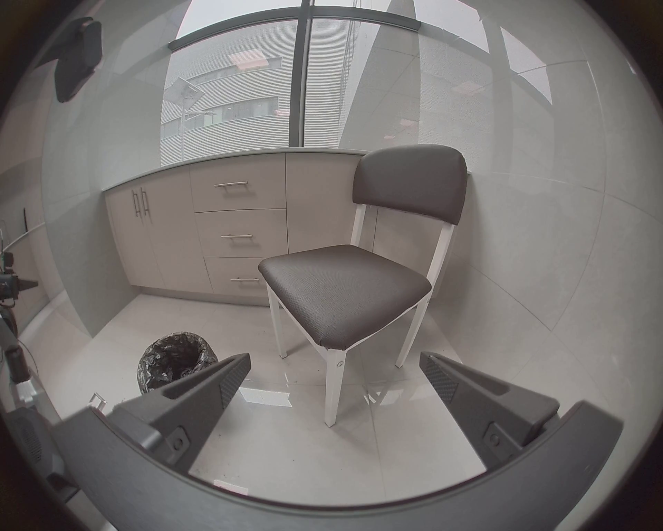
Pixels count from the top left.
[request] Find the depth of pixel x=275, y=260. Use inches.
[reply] The camera is 19.8 inches from pixel x=275, y=260.
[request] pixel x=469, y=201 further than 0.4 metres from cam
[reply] yes
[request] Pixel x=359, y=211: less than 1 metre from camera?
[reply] yes
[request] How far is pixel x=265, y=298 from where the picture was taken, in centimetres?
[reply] Around 97.0 centimetres.
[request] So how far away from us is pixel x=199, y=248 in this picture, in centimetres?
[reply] 76.2 centimetres, roughly.
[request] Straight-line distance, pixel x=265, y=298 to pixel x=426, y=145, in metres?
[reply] 1.001 metres or so.
